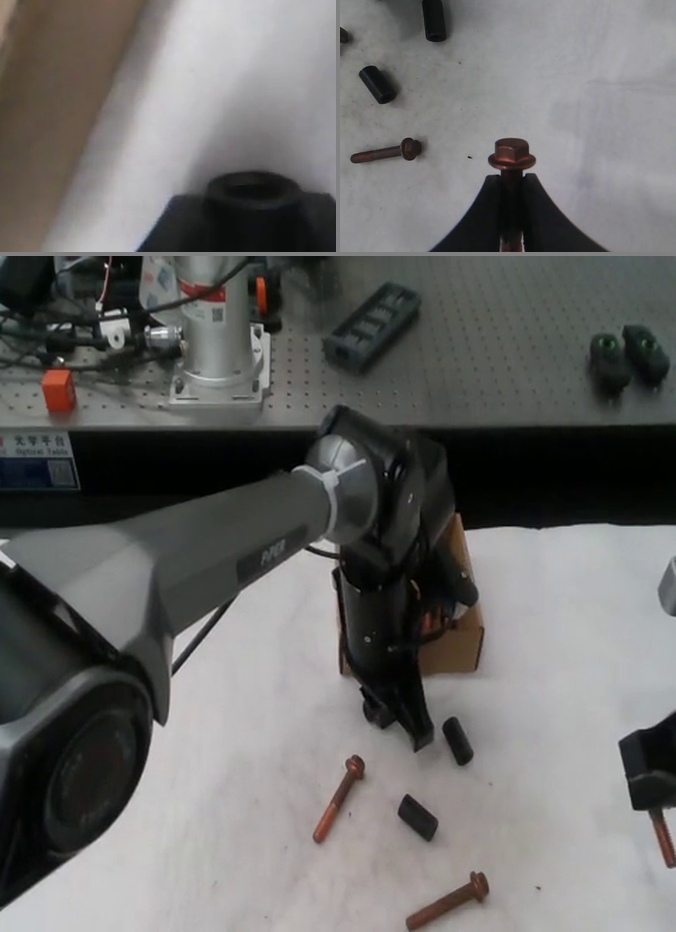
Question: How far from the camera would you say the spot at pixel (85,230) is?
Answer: 5.5 inches

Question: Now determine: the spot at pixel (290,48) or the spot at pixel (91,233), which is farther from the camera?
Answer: the spot at pixel (91,233)

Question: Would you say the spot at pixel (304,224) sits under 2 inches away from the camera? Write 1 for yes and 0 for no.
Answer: 0

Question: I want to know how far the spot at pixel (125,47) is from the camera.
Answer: 4.8 inches

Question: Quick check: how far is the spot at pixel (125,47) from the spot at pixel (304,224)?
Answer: 1.9 inches

